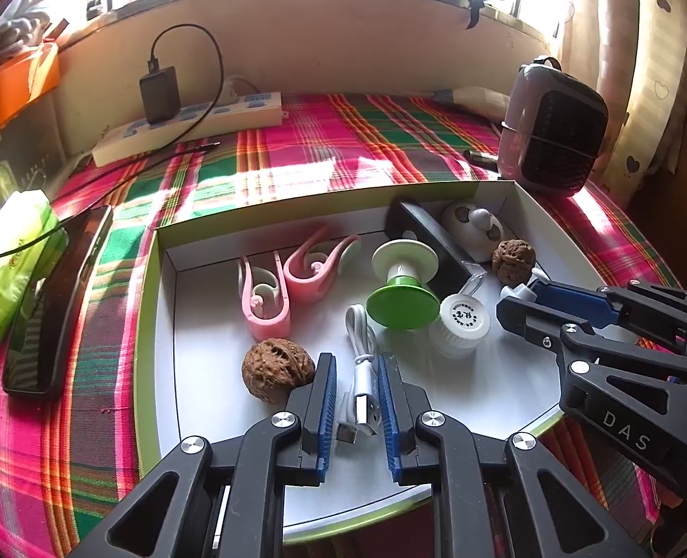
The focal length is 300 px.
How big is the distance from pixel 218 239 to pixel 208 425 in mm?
96

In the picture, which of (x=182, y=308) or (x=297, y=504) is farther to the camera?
(x=182, y=308)

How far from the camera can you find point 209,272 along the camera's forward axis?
0.159 meters

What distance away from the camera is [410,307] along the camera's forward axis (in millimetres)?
126

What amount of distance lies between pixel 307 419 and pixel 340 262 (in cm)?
8.9

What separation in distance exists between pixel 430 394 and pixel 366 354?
0.035 metres

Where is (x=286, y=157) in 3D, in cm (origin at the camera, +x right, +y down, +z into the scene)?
(-5.2, -11.0, 25.1)

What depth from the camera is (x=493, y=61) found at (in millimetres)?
390

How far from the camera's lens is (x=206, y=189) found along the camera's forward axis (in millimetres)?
216

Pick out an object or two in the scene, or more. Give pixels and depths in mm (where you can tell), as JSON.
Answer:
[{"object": "shallow white box", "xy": [165, 325], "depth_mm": 125}, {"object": "phone", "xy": [52, 306]}, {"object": "coiled white USB cable", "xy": [361, 378]}, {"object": "walnut", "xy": [276, 366], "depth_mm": 105}, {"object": "green tissue pack", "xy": [4, 267]}]

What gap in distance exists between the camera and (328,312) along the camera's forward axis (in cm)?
14.8

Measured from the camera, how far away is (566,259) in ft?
0.514

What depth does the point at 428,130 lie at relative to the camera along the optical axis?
33.2 centimetres

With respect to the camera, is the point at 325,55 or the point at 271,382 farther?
the point at 325,55

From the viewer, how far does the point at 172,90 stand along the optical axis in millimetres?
264

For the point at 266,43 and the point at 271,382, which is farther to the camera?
the point at 266,43

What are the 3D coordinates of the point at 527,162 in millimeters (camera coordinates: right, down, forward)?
(171, -110, 225)

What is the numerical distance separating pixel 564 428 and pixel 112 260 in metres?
0.298
